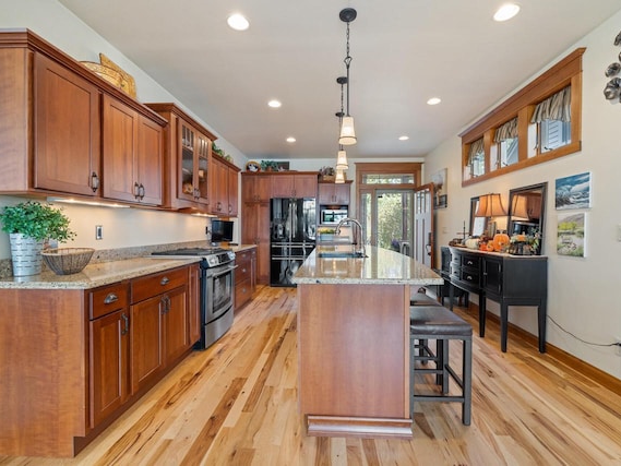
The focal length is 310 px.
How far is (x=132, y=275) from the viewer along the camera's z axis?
1892 millimetres

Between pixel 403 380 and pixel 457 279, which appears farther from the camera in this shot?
pixel 457 279

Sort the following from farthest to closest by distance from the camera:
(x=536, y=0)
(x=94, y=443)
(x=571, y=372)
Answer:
(x=571, y=372) > (x=536, y=0) > (x=94, y=443)

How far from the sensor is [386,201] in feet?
21.8

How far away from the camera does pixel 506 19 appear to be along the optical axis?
7.25 feet

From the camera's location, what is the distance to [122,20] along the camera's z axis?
2.26 metres

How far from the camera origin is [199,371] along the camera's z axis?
8.23 ft

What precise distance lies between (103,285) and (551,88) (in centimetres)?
390

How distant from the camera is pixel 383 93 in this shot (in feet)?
11.3

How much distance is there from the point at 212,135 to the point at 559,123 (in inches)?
142

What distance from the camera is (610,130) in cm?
225

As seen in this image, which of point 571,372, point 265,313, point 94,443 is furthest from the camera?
point 265,313

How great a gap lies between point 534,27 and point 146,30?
9.70ft

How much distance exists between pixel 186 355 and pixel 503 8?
3.66 m

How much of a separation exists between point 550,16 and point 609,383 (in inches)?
106

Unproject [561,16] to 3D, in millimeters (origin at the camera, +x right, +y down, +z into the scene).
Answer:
(1815, -1562, 2200)

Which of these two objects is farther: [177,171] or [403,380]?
[177,171]

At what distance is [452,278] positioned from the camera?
398cm

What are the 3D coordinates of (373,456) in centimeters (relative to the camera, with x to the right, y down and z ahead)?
(32, 113, 154)

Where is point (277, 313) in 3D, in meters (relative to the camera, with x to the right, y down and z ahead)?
(-0.44, 1.09, 4.14)

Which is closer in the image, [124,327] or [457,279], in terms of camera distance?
[124,327]

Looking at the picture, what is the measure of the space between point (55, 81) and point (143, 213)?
4.76ft

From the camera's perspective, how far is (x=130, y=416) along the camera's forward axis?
190 centimetres
